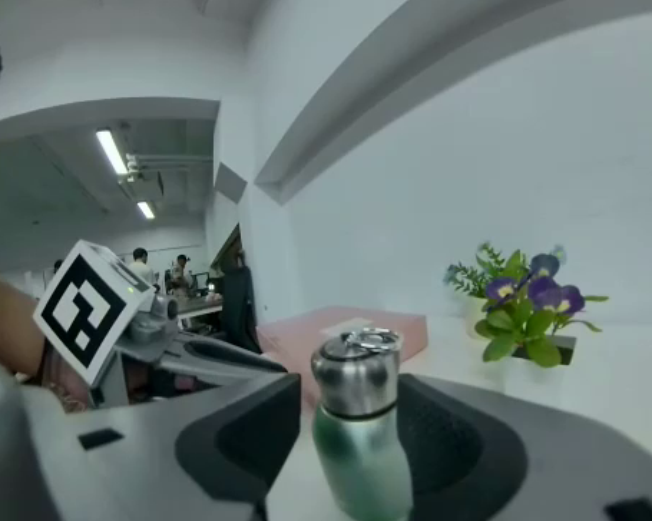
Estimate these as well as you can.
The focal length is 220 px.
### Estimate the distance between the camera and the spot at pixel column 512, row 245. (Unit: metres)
0.351

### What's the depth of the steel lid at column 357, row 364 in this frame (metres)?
0.103

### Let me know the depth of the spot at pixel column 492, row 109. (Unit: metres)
0.332

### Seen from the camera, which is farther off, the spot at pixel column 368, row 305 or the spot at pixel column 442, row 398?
spot at pixel column 368, row 305

